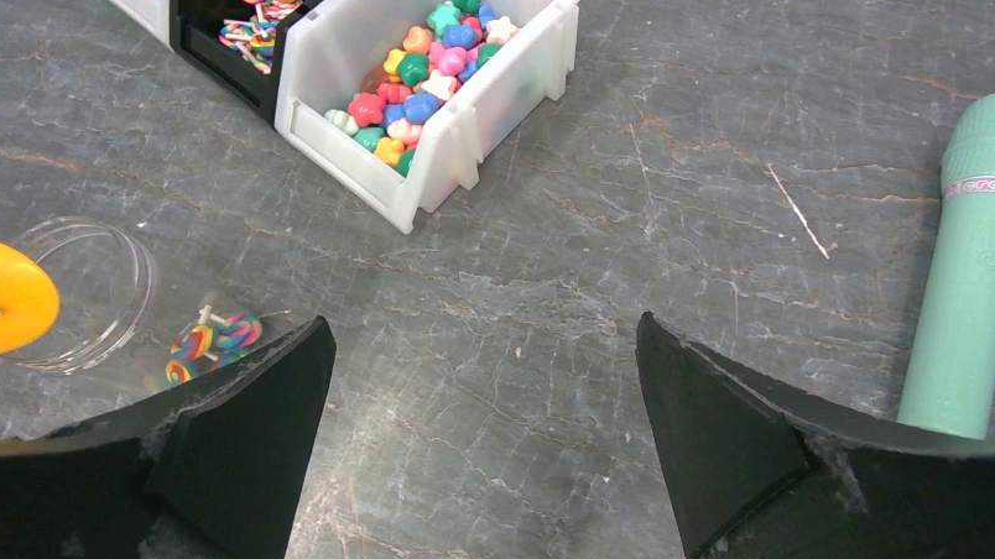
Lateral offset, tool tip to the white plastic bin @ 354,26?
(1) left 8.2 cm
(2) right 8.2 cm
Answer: (1) left 8.2 cm
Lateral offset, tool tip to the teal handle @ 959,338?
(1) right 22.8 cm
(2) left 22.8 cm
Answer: (1) right 22.8 cm
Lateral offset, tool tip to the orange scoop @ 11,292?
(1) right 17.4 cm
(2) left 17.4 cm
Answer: (2) left 17.4 cm
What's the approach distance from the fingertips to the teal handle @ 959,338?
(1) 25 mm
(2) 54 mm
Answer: (2) 54 mm
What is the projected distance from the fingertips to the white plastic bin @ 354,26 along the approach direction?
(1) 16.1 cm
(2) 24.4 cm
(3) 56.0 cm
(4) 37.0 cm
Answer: (2) 24.4 cm
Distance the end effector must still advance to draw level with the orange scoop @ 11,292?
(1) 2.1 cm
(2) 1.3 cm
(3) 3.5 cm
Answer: (3) 3.5 cm
